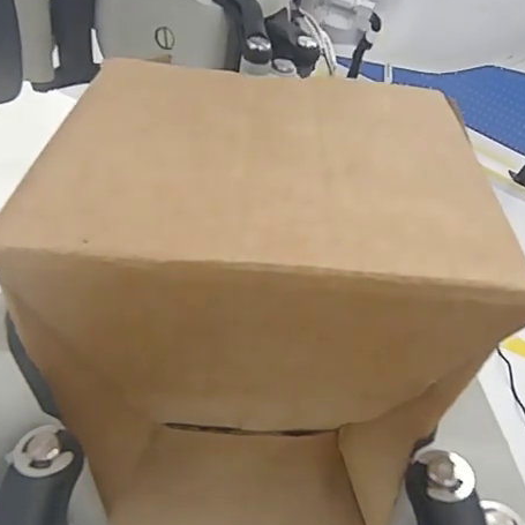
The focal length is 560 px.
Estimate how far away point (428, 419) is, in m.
0.097
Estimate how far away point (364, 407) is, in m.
0.100
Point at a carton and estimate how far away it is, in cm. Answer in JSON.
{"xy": [255, 201], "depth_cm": 8.2}
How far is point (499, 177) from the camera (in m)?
3.154
